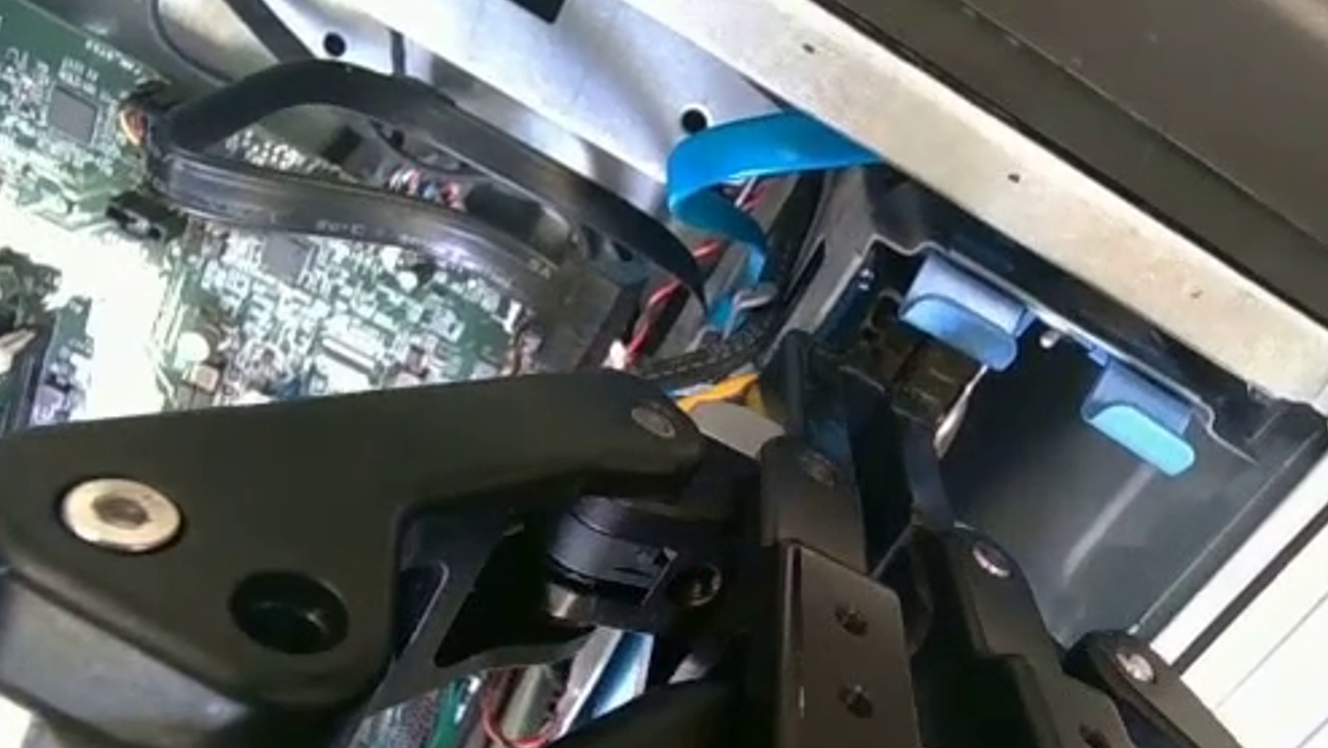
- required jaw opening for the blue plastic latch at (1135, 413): 1.1 cm
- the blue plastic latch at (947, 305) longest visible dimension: 1.7 cm
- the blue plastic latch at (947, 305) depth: 14.2 cm
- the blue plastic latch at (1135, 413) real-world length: 1.5 cm
